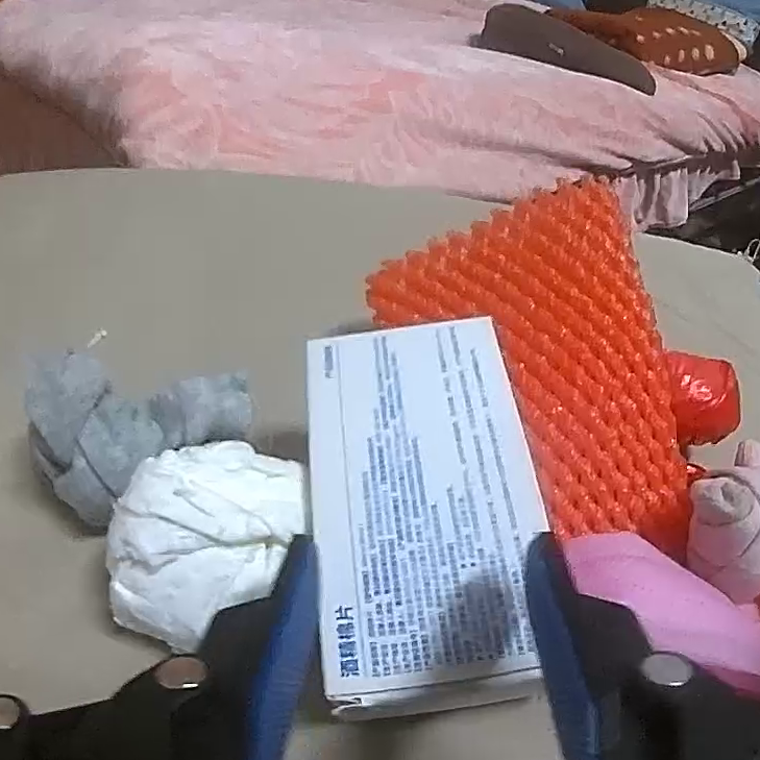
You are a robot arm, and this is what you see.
The true width of the white box is 0.05 metres.
From the lens, the white box is about 0.14 metres away.
